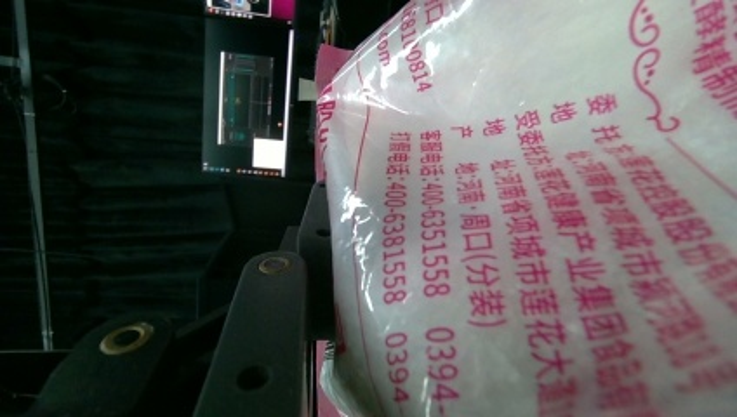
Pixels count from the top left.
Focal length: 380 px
Camera distance of pixel <47, 82>? No need to be exact. Answer in a sentence.
=> The depth of pixel <47, 82> is 1.8 metres.
Distance from camera to pixel <211, 264>: does it exceed 1.2 metres?
=> yep
Report the point-to-point distance between pixel <80, 46> and pixel <437, 273>. No need to be exact. Answer in a sentence.
=> From pixel <80, 46> to pixel <437, 273> it is 2.4 metres.
Between pixel <47, 82> and pixel <299, 19>, how far is it? No need to be exact. Answer in a sentence.
=> Going straight from pixel <299, 19> to pixel <47, 82> covers 1.3 metres.
How far into the scene is pixel <299, 19>, counting from the camera? No need to be exact. Answer in a sentence.
=> The picture puts pixel <299, 19> at a depth of 1.6 metres.
Please determine whether pixel <391, 268> is closer to the camera than pixel <245, 198>.
=> yep
What depth does the camera see pixel <80, 46> at? No need to be exact. Answer in a sentence.
=> The picture puts pixel <80, 46> at a depth of 1.8 metres.
